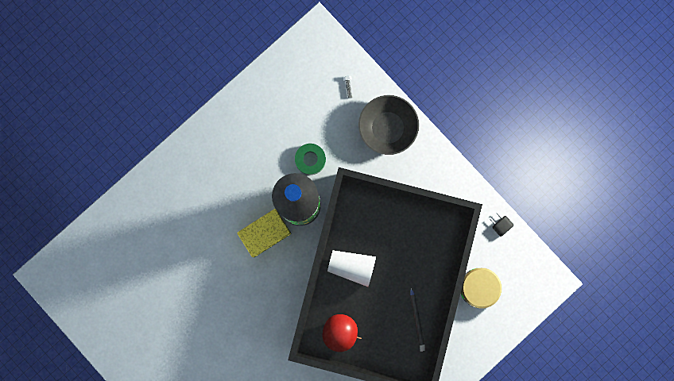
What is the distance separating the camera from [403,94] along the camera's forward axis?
2.05m

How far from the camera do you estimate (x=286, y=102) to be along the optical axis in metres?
2.05

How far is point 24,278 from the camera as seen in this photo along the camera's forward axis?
201.9 centimetres

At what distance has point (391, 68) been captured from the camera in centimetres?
290.4

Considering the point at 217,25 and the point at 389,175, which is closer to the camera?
the point at 389,175

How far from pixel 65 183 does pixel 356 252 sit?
122.9 cm

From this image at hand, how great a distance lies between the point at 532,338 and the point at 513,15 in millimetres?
987

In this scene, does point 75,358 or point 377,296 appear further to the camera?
point 75,358

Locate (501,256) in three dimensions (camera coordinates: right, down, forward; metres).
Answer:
(0.351, 0.141, 2.018)

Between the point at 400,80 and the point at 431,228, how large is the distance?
974mm

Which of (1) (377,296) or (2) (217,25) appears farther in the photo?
(2) (217,25)

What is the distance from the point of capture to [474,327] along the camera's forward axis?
6.578 feet

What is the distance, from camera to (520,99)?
289.3cm

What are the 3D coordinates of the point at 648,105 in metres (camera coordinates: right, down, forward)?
(0.949, -0.258, 2.890)

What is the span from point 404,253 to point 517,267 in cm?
24.4

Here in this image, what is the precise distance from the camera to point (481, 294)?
77.81 inches

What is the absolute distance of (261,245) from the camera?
199.0 cm
